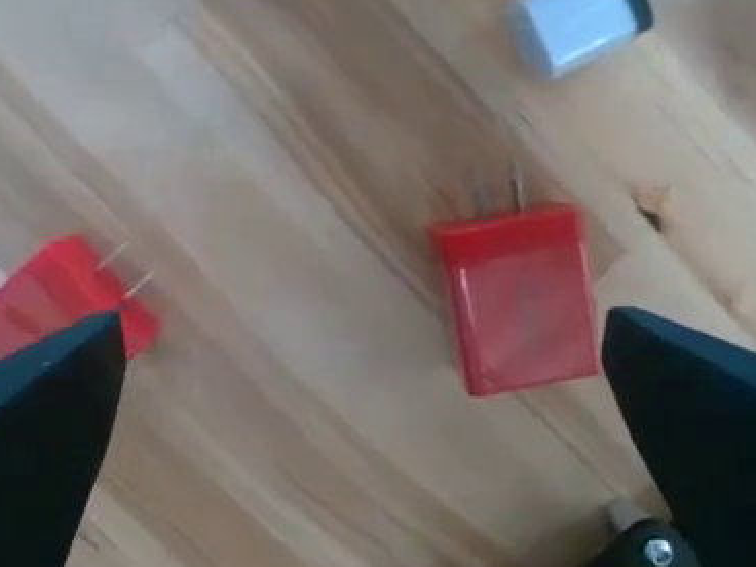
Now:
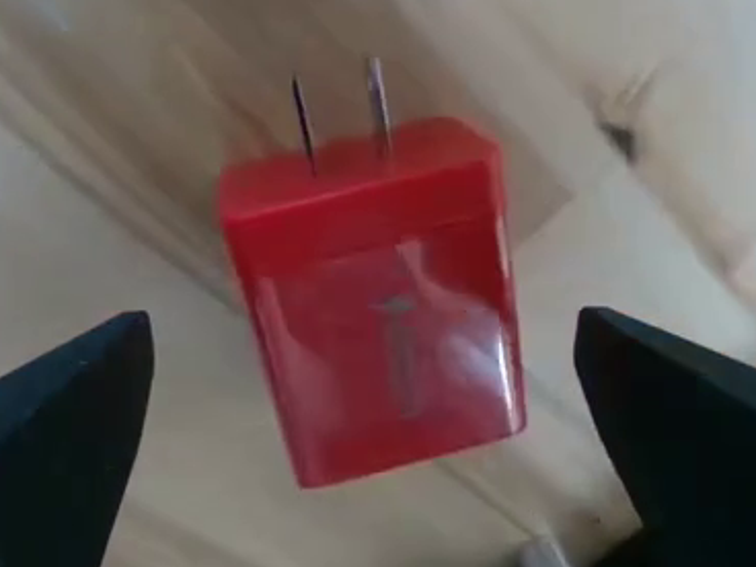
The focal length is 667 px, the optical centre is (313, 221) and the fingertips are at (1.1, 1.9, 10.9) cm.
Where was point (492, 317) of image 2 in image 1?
[579, 301]
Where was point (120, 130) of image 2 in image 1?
[377, 198]
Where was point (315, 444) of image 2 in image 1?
[479, 367]
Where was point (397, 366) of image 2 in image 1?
[527, 323]
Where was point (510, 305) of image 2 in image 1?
[588, 297]
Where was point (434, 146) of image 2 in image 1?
[546, 209]
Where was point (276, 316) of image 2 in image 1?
[463, 286]
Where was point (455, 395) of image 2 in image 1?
[558, 345]
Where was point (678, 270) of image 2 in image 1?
[697, 302]
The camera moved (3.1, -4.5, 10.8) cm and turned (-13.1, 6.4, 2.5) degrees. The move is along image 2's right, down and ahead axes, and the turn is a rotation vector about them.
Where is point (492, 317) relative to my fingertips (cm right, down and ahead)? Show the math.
Match in image 1: (579, 301)
Lens distortion: small
With the camera's turn undone = (579, 301) rotated by (13.1, -6.4, -2.5) degrees = (496, 138)
Parallax in y = 138 - 317 = -179 px
Pixels from centre = 138 - 221 = -83 px
Depth = (focal length · move down - pixels from centre · move ahead) / parallax = (667 · (-4.5) - (-83) · 10.8) / (-179) = (-3001.5 - (-896.4)) / (-179) = -2105.1 / (-179) = 11.8 cm
Right of the camera = (x - centre x) · depth / focal length = (492 - 313) · 11.8 / 667 = 3.2 cm
Down from the camera = (y - centre y) · depth / focal length = (317 - 221) · 11.8 / 667 = 1.7 cm
Offset = (right, down, depth) - fingertips = (3.2, 1.7, 11.8) - (1.1, 1.9, 10.9) = (2.1, -0.2, 0.9) cm
Is that point where the fingertips would close? maybe
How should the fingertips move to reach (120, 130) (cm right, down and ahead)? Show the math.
Match in image 1: (377, 198)
Lens distortion: small
With the camera's turn undone = (377, 198) rotated by (13.1, -6.4, -2.5) degrees = (298, 40)
Parallax in x = 298 - 120 = 178 px
Pixels from centre = 298 - 313 = -15 px
Depth = (focal length · move right - pixels from centre · move ahead) / parallax = (667 · 3.1 - (-15) · 10.8) / 178 = (2067.7 - (-162)) / 178 = 2229.7 / 178 = 12.5 cm
Right of the camera = (x - centre x) · depth / focal length = (120 - 313) · 12.5 / 667 = -3.6 cm
Down from the camera = (y - centre y) · depth / focal length = (130 - 221) · 12.5 / 667 = -1.7 cm
Offset = (right, down, depth) - fingertips = (-3.6, -1.7, 12.5) - (1.1, 1.9, 10.9) = (-4.7, -3.6, 1.6) cm
Is that point where the fingertips would close? no
